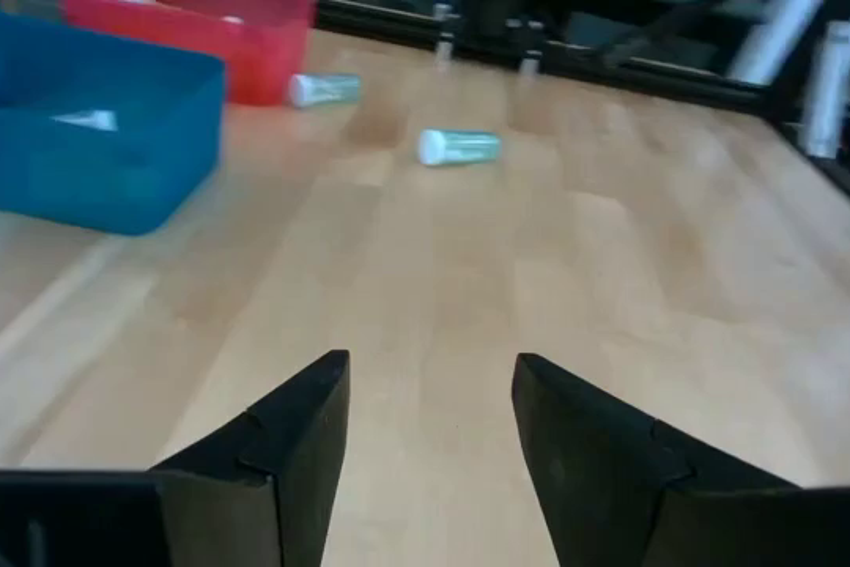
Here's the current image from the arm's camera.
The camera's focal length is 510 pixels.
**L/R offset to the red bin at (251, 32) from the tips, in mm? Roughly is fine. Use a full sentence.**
The off-center distance of the red bin from the gripper centerline is 121 mm left.

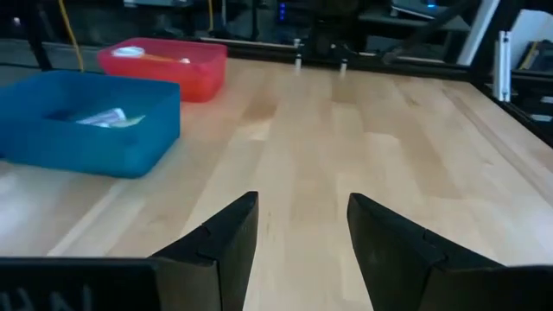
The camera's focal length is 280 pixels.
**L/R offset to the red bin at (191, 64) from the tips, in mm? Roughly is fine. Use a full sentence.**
The off-center distance of the red bin from the gripper centerline is 148 mm left.

